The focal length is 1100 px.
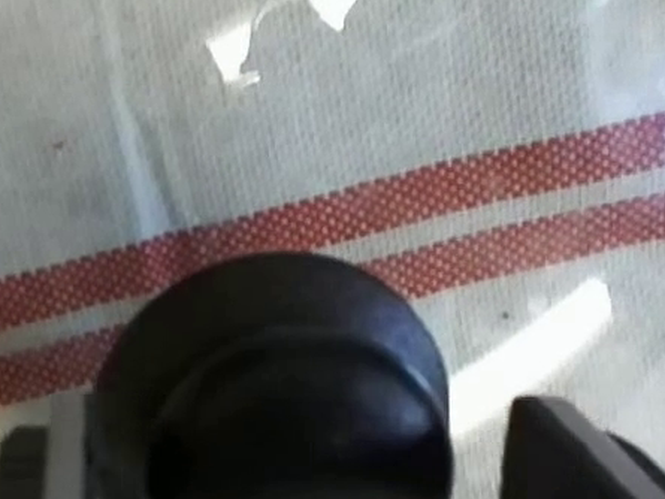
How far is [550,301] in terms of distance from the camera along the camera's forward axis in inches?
9.08

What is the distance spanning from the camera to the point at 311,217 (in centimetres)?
21.3

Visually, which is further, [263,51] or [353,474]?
[263,51]

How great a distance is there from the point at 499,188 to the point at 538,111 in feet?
0.052

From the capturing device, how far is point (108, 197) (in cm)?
20.2

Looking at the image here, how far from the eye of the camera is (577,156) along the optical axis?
8.91 inches

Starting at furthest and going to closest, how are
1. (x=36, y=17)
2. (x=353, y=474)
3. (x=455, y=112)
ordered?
1. (x=455, y=112)
2. (x=36, y=17)
3. (x=353, y=474)

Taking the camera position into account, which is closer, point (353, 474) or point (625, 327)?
point (353, 474)

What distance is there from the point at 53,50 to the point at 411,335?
8.0 cm

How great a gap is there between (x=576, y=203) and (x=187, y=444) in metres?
0.102

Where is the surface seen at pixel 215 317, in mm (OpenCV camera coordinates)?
(-18, 11, 171)

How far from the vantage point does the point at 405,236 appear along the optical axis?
0.219 m

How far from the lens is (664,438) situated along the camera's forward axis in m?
0.242

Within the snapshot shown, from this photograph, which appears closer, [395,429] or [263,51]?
[395,429]

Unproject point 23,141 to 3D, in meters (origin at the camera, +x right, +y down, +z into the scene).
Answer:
(-0.056, -0.020, 0.195)

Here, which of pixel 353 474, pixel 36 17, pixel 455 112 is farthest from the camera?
pixel 455 112

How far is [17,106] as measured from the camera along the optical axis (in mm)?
194

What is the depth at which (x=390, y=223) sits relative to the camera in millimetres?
218

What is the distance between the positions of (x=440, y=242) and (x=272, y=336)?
0.064 metres

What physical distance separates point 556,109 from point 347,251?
4.7 centimetres

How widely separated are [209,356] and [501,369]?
84mm

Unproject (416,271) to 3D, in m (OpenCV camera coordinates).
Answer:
(0.016, 0.004, 0.221)

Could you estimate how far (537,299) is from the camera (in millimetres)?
230
